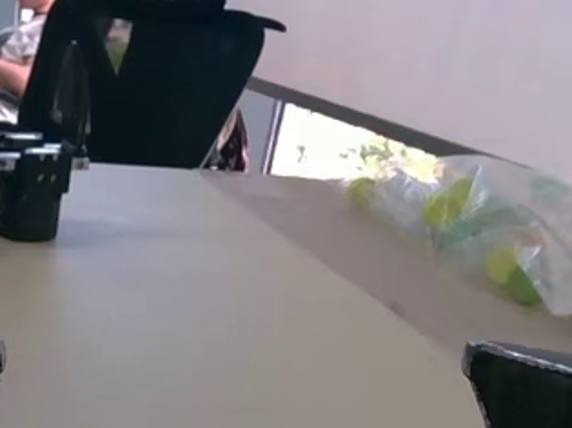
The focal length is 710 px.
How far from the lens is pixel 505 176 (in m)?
0.763

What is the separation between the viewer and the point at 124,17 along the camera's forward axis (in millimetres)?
1341

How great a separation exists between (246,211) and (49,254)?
0.255 meters

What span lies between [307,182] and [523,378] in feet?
2.659

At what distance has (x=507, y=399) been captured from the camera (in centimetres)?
9.6

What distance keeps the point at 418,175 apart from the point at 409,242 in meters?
0.082

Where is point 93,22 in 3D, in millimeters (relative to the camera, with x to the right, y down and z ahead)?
(-363, -361, 1351)

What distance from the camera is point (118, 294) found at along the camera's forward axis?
45.3cm

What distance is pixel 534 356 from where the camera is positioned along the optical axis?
0.091 meters

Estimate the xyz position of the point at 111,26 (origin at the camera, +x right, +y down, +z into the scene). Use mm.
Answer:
(-327, -351, 1346)

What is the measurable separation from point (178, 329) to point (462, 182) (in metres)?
0.393

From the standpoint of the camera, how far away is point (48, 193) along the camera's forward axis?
506 mm

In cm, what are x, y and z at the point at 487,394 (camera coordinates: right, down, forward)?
(2.8, 2.5, 10.1)

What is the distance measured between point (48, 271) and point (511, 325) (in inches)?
13.54

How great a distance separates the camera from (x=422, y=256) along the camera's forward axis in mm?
678

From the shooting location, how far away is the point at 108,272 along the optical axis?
48.7 cm

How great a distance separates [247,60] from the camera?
1.319 meters
